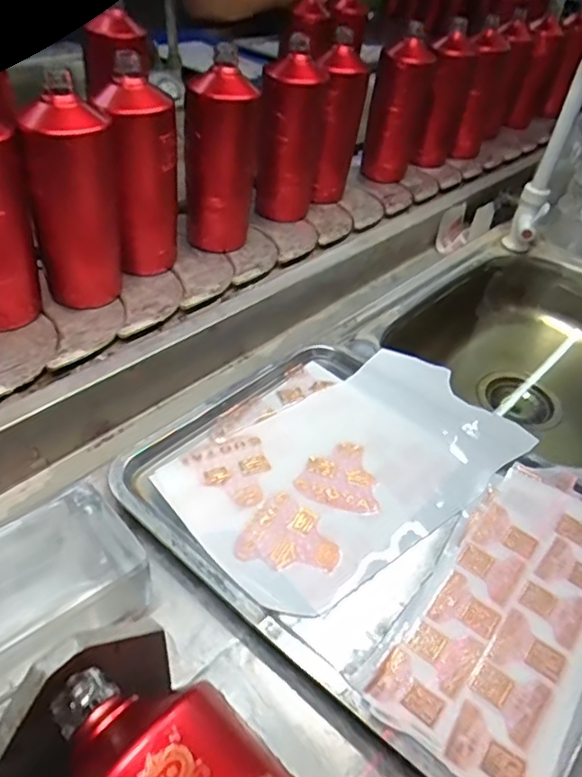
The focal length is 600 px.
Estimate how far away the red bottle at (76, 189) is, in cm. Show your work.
Edge pixels: (56, 71), (92, 309)
Physical size ≈ 23.3 cm
Size in the image = √((92 - 56)² + (309 - 71)²) = 241 px
Distance = focal length · physical size / size in the image = 600 · 23.3 / 241 = 58.0 cm
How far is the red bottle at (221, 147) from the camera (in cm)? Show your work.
Edge pixels: (224, 42), (215, 253)
Physical size ≈ 24.6 cm
Size in the image = √((224 - 215)² + (253 - 42)²) = 211 px
Distance = focal length · physical size / size in the image = 600 · 24.6 / 211 = 70.0 cm
